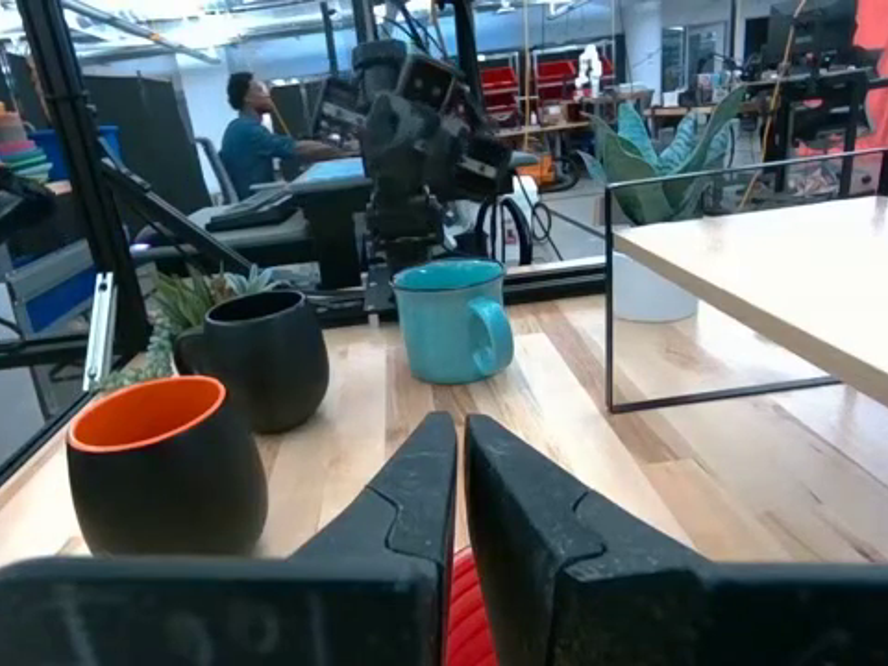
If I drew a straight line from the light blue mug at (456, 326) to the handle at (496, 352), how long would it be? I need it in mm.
44

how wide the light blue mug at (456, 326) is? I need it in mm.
95

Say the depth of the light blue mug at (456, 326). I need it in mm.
538

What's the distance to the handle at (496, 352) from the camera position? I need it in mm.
542

